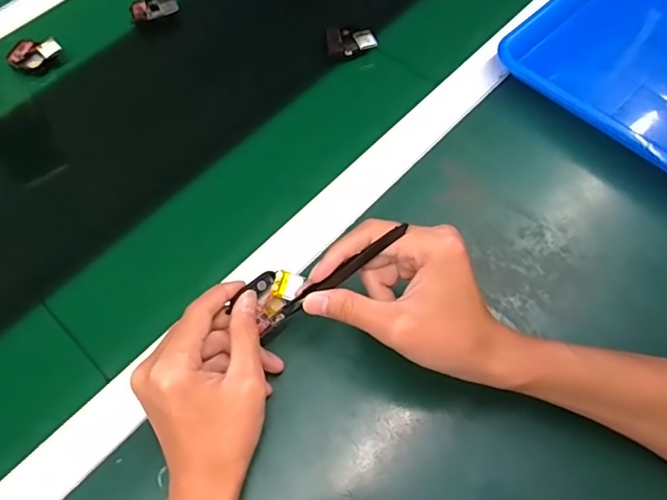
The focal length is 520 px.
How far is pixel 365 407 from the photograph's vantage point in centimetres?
38.0

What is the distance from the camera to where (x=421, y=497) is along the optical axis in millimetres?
353

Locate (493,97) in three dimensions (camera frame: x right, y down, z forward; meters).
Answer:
(0.151, -0.145, 0.515)

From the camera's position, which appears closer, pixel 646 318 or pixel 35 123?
pixel 646 318

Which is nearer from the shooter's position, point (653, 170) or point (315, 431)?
point (315, 431)

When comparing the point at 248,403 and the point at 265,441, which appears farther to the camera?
the point at 265,441

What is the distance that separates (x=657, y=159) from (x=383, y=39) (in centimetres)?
48.4

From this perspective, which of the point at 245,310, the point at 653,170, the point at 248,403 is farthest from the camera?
the point at 653,170

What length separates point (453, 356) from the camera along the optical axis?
0.326 metres

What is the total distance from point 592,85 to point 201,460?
0.532m

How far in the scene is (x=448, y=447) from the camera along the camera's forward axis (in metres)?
0.370

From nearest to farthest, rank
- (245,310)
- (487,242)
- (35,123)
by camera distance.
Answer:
(245,310) < (487,242) < (35,123)

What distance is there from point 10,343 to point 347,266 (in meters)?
0.274

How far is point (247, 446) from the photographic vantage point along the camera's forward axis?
31.4 centimetres

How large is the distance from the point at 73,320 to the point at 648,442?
1.370 ft

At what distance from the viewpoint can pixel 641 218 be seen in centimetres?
47.3

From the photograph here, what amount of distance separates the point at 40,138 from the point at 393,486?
3.222ft

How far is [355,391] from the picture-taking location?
1.259 ft

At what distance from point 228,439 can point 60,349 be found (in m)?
0.178

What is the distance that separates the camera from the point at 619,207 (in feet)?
1.566

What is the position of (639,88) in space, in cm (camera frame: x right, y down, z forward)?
(28.5, -15.1, 51.7)

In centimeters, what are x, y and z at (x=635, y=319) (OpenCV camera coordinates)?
(23.2, 5.5, 42.4)

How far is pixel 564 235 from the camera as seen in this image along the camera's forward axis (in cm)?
45.1
